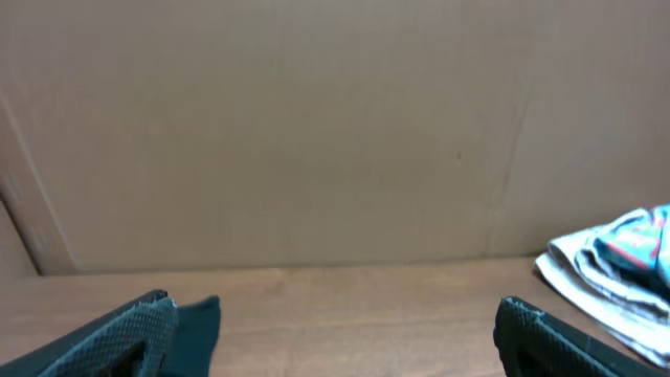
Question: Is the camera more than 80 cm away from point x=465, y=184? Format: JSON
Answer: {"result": false}

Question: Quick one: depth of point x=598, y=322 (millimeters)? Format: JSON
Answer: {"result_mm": 520}

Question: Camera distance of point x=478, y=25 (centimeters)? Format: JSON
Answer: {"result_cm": 49.7}

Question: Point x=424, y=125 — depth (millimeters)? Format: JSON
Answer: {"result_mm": 560}

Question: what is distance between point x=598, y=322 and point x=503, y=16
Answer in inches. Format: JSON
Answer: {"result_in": 19.2}

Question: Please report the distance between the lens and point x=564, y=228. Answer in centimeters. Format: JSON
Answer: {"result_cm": 68.2}

